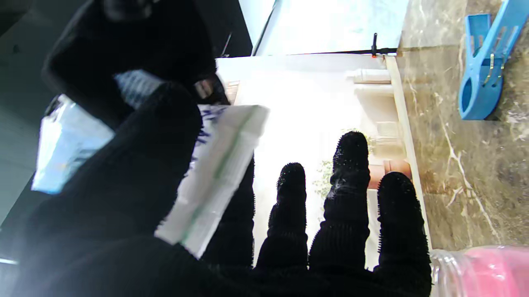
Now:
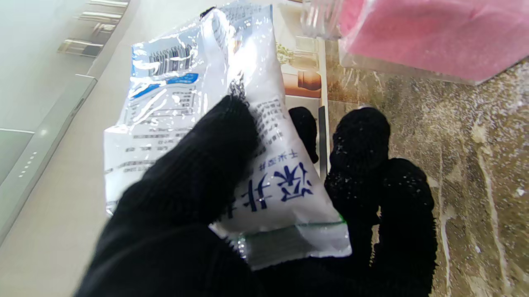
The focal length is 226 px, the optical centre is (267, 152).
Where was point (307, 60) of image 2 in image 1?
[392, 147]
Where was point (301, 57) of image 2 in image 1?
[385, 144]
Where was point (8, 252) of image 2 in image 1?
out of view
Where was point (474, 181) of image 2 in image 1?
out of view
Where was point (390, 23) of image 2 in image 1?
out of view
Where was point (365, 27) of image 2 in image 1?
out of view
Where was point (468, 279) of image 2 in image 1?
out of view
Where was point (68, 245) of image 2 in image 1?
out of view
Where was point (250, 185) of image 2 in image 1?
out of view
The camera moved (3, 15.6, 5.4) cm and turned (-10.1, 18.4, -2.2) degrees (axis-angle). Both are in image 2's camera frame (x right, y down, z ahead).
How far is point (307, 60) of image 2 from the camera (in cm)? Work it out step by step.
Match in image 1: (392, 147)
Lens distortion: small
Without the rotation = (392, 147) rotated by (10.1, -18.4, 2.2) degrees = (311, 112)
Parallax in y = 112 - 60 = 52 px
Pixels from centre = 112 - 152 = -40 px
Depth = (focal length * move down - pixels from centre * move ahead) / parallax = (226 * 15.6 - (-40) * 5.4) / 52 = (3525.6 - (-216)) / 52 = 3741.6 / 52 = 72.0 cm
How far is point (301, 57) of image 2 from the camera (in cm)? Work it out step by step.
Match in image 1: (385, 144)
Lens distortion: small
Without the rotation = (385, 144) rotated by (10.1, -18.4, 2.2) degrees = (306, 109)
Parallax in y = 109 - 57 = 52 px
Pixels from centre = 109 - 152 = -43 px
Depth = (focal length * move down - pixels from centre * move ahead) / parallax = (226 * 15.6 - (-43) * 5.4) / 52 = (3525.6 - (-232.2)) / 52 = 3757.8 / 52 = 72.3 cm
